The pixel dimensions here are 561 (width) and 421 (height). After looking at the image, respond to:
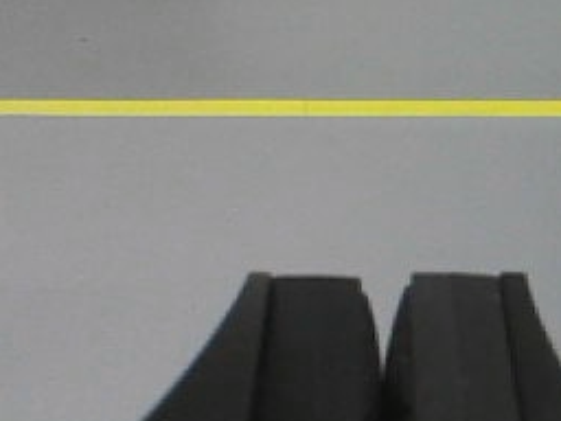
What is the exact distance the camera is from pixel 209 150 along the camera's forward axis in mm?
1798

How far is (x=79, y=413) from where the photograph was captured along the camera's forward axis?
1.340 metres

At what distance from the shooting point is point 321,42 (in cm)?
210.7

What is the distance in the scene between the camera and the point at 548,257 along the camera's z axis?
5.034 ft

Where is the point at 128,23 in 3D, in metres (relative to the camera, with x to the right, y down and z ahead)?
(-0.307, -0.377, 2.195)

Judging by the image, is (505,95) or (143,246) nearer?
(143,246)

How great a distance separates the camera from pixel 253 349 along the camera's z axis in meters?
0.120

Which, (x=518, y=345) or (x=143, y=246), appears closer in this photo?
(x=518, y=345)

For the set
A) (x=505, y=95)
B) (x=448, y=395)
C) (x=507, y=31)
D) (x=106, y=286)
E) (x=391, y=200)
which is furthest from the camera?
(x=507, y=31)

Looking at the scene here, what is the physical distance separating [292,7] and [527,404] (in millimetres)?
2167

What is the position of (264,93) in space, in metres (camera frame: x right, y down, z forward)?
(-0.031, -0.210, 1.949)

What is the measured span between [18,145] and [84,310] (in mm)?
449

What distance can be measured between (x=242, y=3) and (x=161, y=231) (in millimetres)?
794

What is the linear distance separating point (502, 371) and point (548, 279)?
1.422 metres

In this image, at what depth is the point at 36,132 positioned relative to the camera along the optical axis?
1862 millimetres

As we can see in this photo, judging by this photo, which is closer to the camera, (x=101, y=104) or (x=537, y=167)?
(x=537, y=167)

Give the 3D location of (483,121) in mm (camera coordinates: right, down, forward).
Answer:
(347, -150, 1842)

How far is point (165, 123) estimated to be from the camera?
186.9 centimetres

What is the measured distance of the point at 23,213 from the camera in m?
1.670

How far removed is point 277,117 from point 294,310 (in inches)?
68.21

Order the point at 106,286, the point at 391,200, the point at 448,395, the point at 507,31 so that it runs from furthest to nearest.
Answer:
the point at 507,31 → the point at 391,200 → the point at 106,286 → the point at 448,395

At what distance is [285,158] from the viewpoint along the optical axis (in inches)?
69.47

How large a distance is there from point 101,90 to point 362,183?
0.551 meters
